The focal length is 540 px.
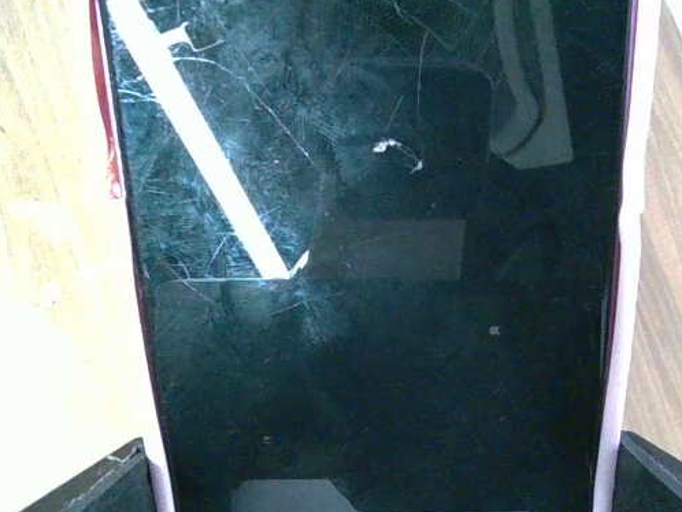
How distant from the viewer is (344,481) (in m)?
0.08

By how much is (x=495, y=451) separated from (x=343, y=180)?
48 mm

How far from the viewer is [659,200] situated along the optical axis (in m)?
0.34

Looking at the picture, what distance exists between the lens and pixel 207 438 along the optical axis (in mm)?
83

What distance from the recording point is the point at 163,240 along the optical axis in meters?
0.08

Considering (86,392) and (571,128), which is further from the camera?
(86,392)

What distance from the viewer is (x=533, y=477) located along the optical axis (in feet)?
0.27

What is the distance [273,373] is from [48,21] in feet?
0.90

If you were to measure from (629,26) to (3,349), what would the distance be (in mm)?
258

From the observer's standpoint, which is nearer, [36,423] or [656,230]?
[36,423]

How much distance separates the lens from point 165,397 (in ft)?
0.27

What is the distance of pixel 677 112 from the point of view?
0.36 meters

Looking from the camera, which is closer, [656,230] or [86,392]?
[86,392]

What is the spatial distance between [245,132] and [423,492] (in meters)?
0.06

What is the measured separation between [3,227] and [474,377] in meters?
0.24

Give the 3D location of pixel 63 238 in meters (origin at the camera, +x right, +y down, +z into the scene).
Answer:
(-0.126, -0.008, 0.254)

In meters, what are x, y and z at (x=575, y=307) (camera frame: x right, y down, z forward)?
(0.034, 0.008, 0.076)

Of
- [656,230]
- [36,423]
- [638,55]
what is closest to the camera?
[638,55]

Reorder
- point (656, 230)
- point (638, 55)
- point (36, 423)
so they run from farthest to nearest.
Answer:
1. point (656, 230)
2. point (36, 423)
3. point (638, 55)

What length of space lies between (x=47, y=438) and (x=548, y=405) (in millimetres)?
225

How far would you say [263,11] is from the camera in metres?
0.07

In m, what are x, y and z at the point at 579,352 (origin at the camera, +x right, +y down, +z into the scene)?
(0.036, 0.014, 0.077)

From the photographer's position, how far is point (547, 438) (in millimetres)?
80
